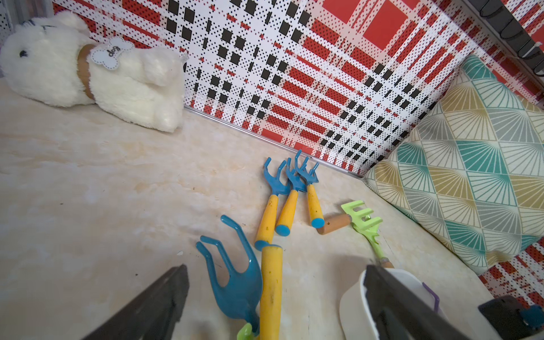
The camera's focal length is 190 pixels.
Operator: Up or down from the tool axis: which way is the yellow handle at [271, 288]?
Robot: down
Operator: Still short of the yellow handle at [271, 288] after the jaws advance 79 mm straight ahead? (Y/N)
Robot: N
